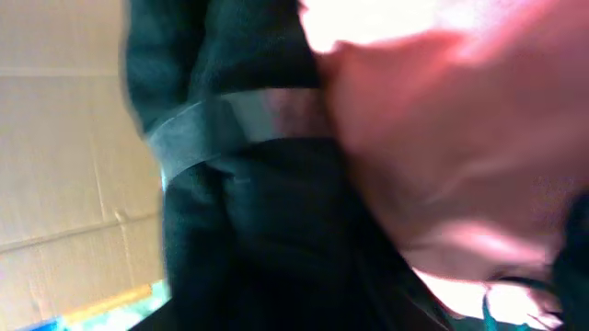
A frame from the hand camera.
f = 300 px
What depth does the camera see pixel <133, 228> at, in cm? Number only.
86.1
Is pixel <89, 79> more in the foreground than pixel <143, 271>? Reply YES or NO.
YES.
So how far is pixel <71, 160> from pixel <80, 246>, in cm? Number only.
23.5
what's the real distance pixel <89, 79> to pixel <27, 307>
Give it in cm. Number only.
59.5
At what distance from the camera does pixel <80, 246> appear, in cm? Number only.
79.1
